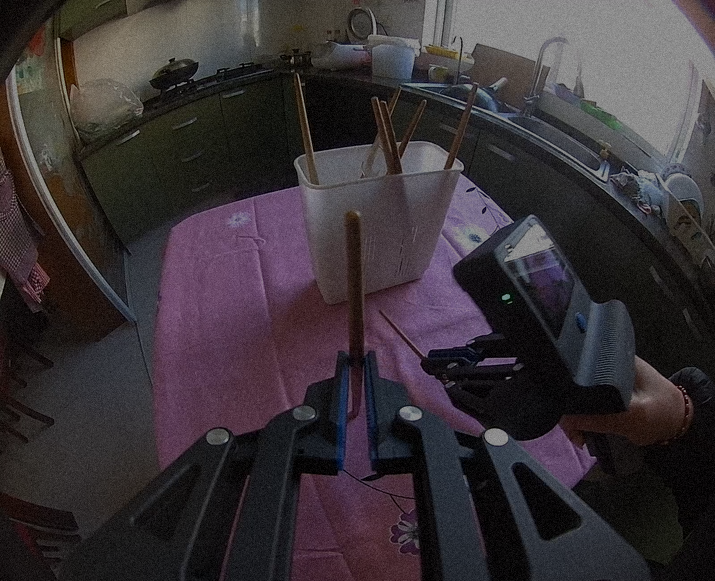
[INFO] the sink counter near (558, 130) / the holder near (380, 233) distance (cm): 110.7
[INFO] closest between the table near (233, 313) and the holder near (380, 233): holder
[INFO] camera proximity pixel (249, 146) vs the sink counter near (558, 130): sink counter near (558, 130)
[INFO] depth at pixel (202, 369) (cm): 25.7
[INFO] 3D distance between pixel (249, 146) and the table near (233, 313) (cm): 159.1
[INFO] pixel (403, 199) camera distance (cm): 21.9
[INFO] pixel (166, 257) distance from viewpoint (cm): 35.6
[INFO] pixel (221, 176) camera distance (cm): 149.5
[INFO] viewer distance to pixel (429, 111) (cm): 74.9
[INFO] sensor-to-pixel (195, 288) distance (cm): 32.3
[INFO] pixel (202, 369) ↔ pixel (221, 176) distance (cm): 163.6
